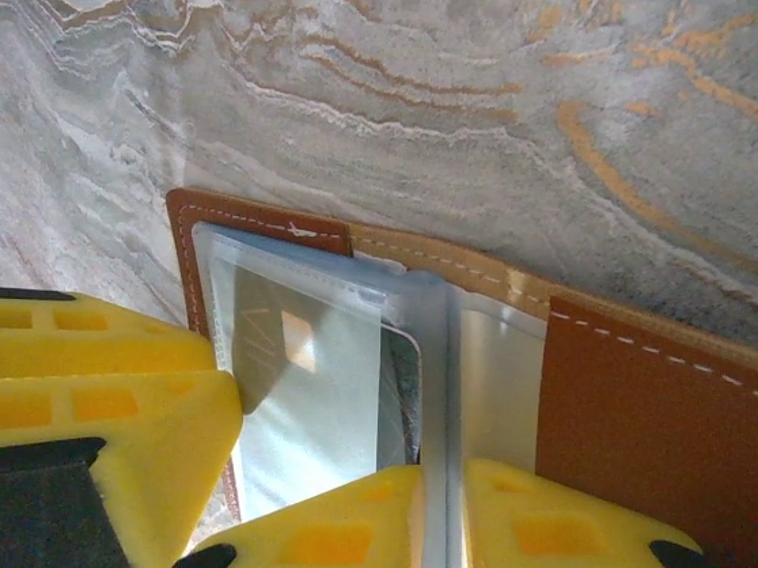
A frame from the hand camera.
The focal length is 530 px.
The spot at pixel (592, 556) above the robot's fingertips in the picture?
no
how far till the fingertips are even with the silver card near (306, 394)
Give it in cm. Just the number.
1.2
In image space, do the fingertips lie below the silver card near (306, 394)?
yes
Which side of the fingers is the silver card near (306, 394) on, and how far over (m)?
left 0.026
